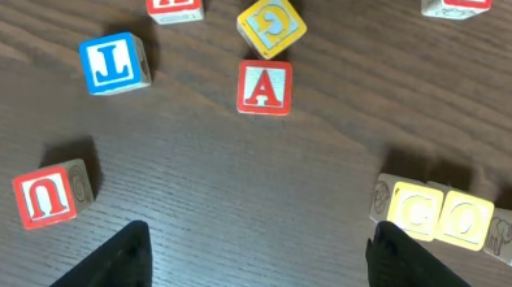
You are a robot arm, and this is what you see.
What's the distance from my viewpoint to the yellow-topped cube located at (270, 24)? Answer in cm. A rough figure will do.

24 centimetres

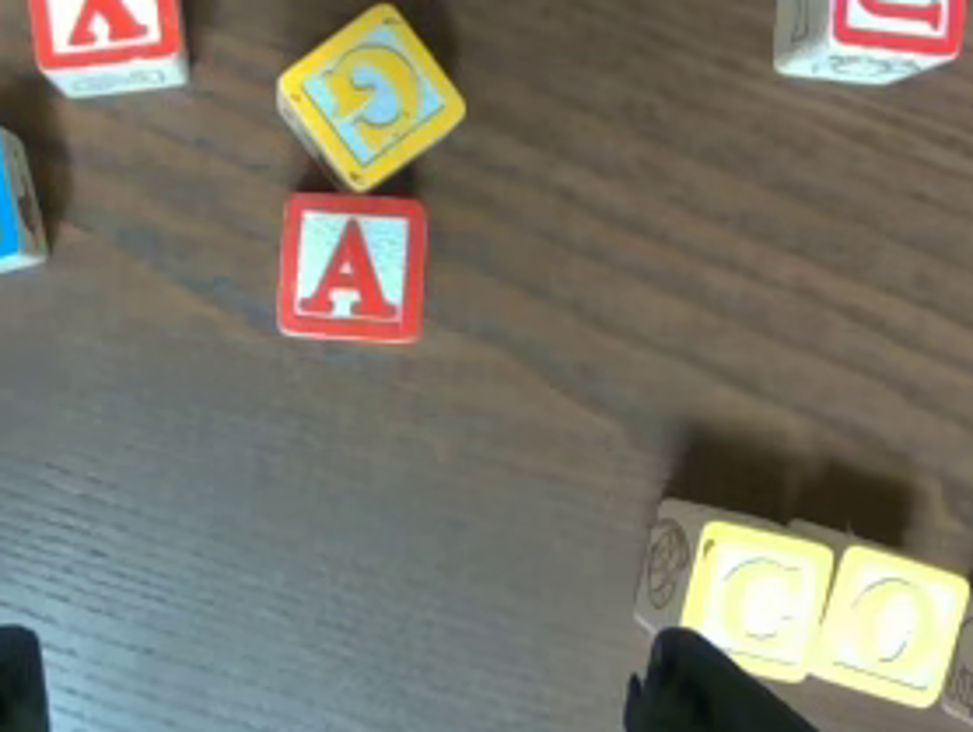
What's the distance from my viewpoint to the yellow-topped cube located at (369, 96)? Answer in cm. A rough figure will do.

24 centimetres

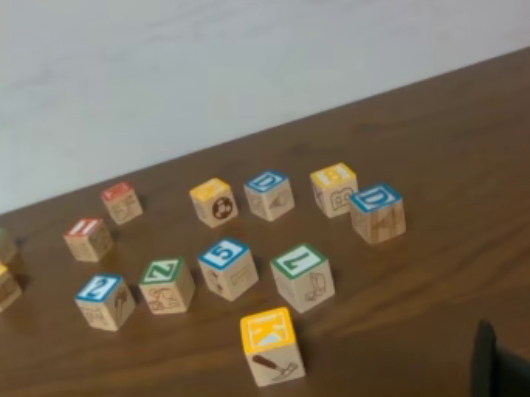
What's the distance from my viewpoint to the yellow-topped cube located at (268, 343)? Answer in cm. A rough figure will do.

29 centimetres

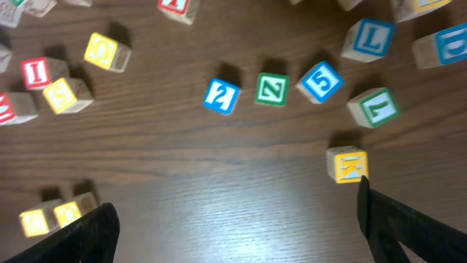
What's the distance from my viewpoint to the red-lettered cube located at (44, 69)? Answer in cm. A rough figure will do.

25 centimetres

